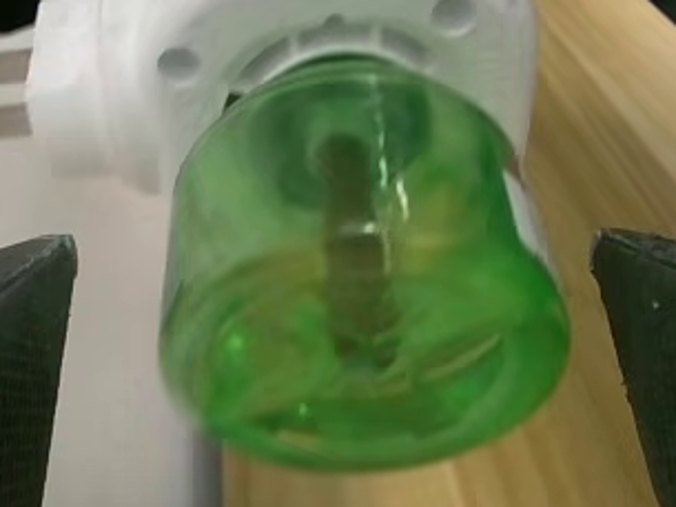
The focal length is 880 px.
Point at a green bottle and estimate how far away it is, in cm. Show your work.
Position in the image: (364, 317)
Opposite edges: (277, 80), (406, 466)
Apparent span = sqrt((406 - 277)**2 + (466 - 80)**2) = 407 px
True span ~ 4.6 cm
Distance from the camera = focal length * true span / apparent span = 880 * 4.6 / 407 = 9.9 cm
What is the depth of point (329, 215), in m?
0.09
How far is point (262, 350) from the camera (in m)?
0.09
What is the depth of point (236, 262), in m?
0.09
